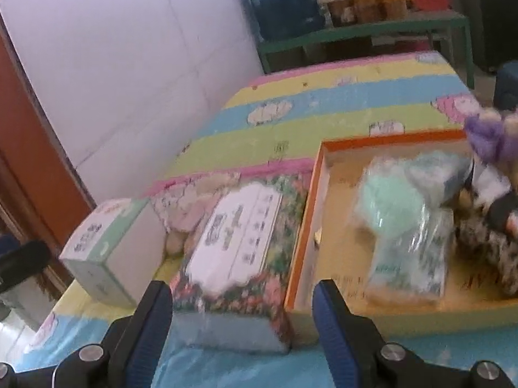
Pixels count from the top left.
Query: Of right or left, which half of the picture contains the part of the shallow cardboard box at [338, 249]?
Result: Right
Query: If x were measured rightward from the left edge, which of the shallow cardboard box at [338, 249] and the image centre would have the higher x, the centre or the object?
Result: The object
